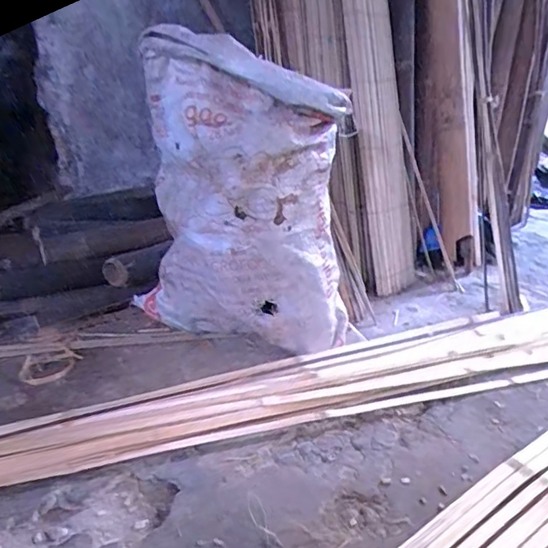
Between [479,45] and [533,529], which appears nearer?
[533,529]

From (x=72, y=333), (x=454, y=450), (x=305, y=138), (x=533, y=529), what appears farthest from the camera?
(x=72, y=333)

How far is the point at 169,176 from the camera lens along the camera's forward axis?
121.7cm

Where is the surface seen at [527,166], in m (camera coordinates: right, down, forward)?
(0.987, -0.416, 2.044)

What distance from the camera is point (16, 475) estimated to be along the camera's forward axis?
823 millimetres

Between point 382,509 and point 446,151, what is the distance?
1.148 meters

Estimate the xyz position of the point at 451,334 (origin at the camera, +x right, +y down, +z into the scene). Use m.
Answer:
(0.410, 0.141, 1.214)

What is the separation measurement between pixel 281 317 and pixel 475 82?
0.954 metres

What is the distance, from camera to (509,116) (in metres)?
1.970

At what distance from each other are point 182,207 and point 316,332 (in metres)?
0.406

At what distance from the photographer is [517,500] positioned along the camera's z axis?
2.657ft

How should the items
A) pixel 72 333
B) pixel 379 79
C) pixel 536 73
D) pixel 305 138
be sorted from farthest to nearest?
pixel 536 73 → pixel 379 79 → pixel 72 333 → pixel 305 138

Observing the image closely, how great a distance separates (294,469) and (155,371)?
490 mm

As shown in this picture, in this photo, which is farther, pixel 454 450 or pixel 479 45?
pixel 479 45

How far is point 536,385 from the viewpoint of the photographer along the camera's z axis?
1082 millimetres

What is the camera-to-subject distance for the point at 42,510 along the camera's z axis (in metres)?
0.791

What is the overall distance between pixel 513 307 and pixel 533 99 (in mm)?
1090

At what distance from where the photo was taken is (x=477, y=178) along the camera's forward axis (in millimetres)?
1572

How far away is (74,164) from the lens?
2062 mm

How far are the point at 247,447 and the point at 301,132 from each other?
61.7 cm

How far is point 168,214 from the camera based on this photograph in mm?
1170

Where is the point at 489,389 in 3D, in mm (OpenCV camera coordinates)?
(437, 234, 1065)

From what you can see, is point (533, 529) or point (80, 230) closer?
point (533, 529)
